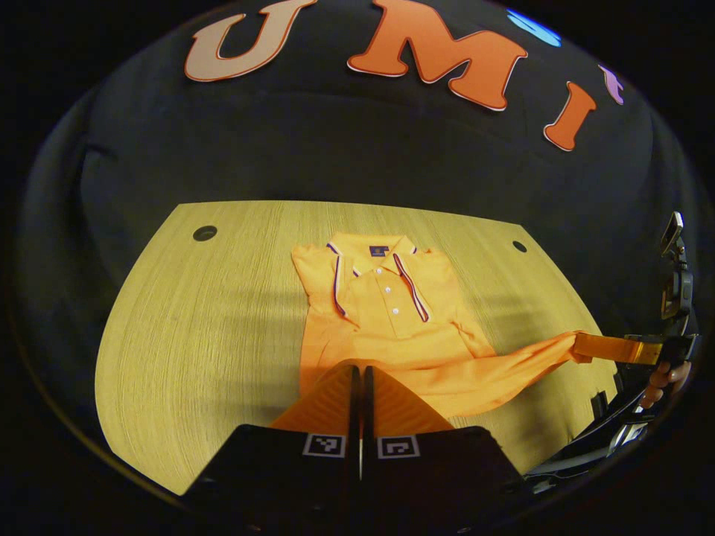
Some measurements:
What's the distance to the orange polo shirt at (x=384, y=298) from the camera position?
Answer: 39.0 centimeters
How far off is the wooden table at (x=205, y=320) from whoever took this picture?
Answer: 30.5 centimeters
Which is closer to where the photo was taken from, pixel (x=326, y=415) or pixel (x=177, y=283)?
Answer: pixel (x=326, y=415)
Estimate the real-world distance between pixel (x=326, y=415) and the orange polo shirt at (x=384, y=298).
Answer: 30.9 centimeters
does pixel (x=300, y=284) exceed 62 centimeters in distance from the camera
Return a boolean.
Answer: false
Give me the depth of pixel (x=278, y=231).
Answer: 49.8 centimeters
Work out how far pixel (x=304, y=324) is from the camera's viewpoint.
Answer: 33.6 centimeters
